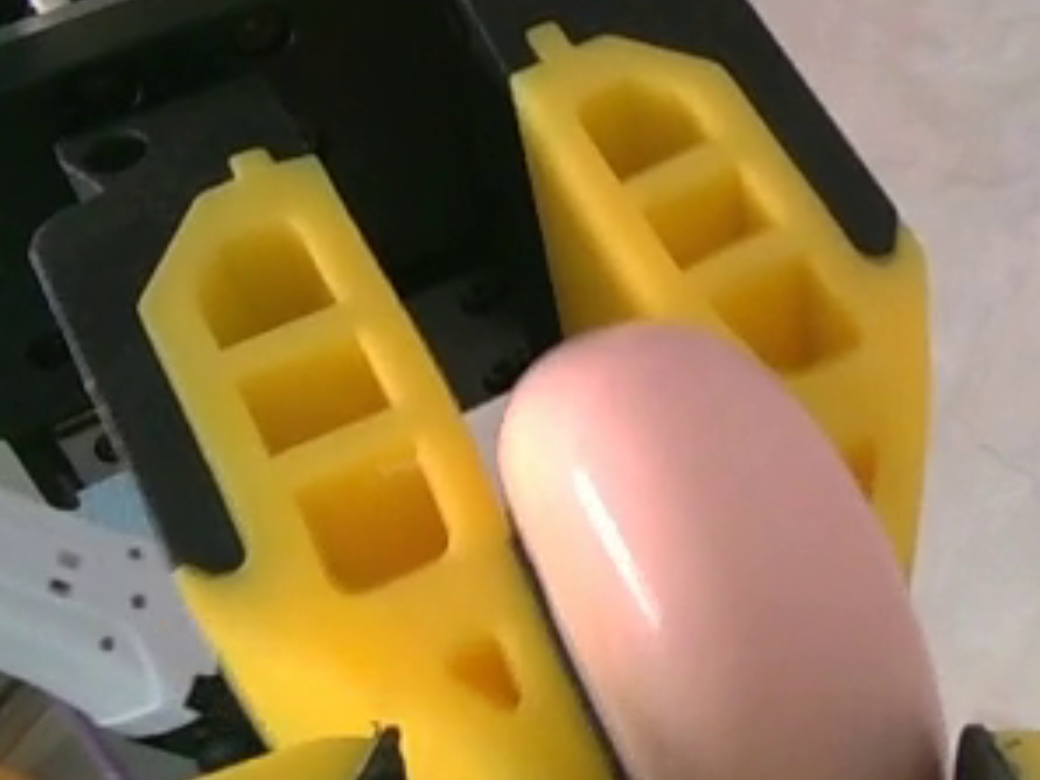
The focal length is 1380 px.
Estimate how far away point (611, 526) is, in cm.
9.1
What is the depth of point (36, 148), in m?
0.129
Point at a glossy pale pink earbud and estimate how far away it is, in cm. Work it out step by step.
Position in the image: (716, 561)
Opposite edges: (587, 686), (894, 558)
Size in pixels = sqrt((894 - 587)^2 + (686 - 558)^2) = 333 px
Actual size: about 2.3 cm
Depth = focal length * actual size / size in pixels = 1380 * 2.3 / 333 = 9.5 cm
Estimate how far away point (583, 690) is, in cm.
10.1
